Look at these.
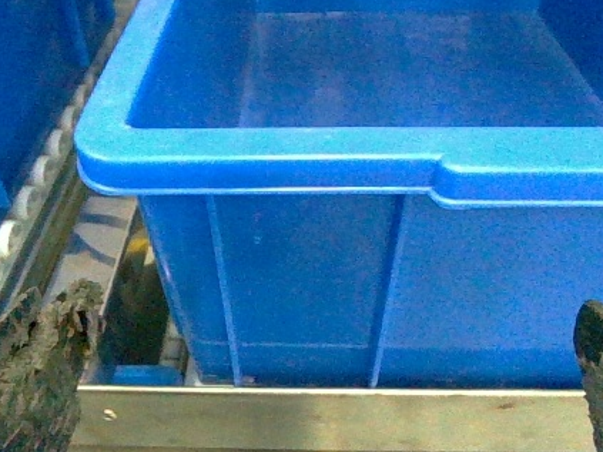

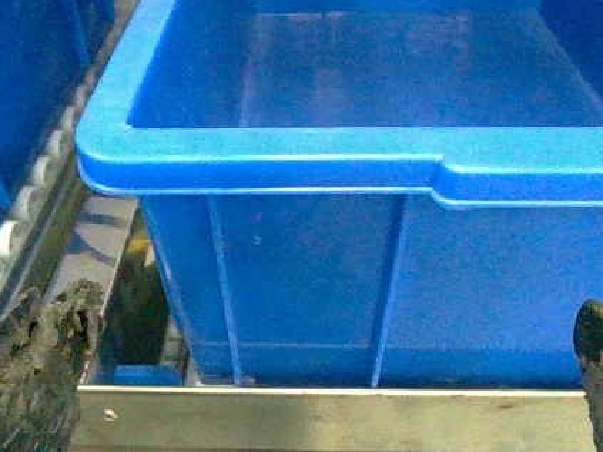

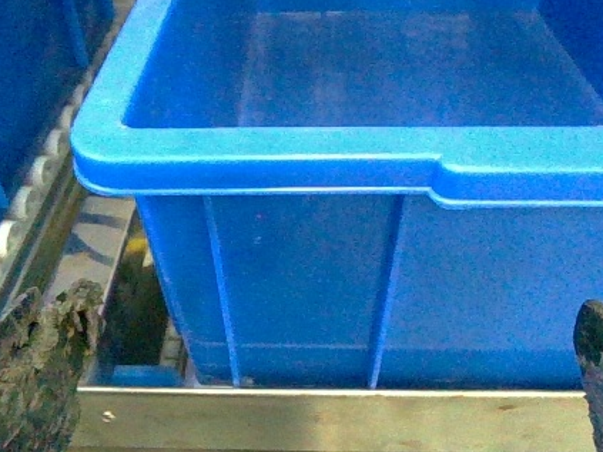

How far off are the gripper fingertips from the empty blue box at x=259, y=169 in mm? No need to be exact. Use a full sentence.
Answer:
Measured at the fingertips, my distance to the empty blue box at x=259, y=169 is 77 mm.
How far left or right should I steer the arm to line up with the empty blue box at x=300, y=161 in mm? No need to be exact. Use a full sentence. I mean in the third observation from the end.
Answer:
Relative to the jaws, the side-to-side position of the empty blue box at x=300, y=161 is 4 mm left.
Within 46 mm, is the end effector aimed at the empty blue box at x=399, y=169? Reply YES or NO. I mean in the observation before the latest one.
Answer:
YES
